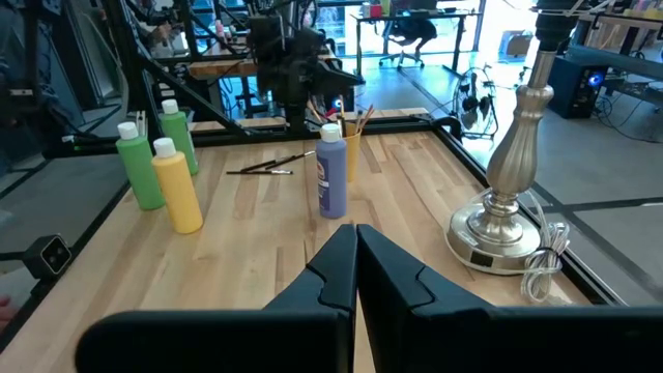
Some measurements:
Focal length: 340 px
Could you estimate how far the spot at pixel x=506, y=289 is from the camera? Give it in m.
0.444

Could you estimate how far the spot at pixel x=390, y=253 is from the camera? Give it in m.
0.082

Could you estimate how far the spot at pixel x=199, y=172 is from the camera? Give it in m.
0.758

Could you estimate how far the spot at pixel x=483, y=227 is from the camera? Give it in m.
0.482

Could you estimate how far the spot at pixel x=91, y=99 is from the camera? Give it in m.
3.760

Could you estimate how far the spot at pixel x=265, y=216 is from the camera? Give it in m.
0.606

